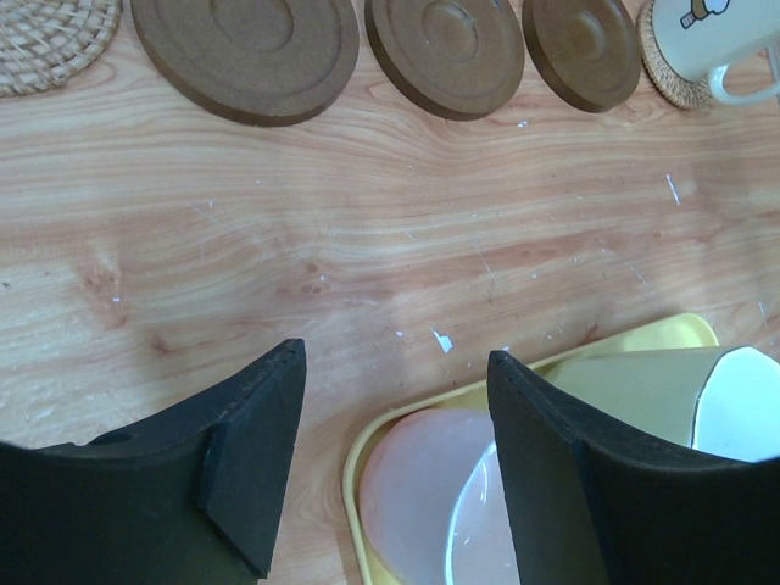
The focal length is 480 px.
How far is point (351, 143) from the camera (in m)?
0.259
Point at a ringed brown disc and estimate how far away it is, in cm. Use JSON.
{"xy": [258, 61], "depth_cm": 23.2}
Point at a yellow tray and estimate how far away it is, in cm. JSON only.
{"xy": [680, 332], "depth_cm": 35.3}
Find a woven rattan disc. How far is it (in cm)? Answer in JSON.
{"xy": [53, 39], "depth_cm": 19.8}
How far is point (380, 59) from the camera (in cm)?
26.9
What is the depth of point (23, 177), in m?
0.191
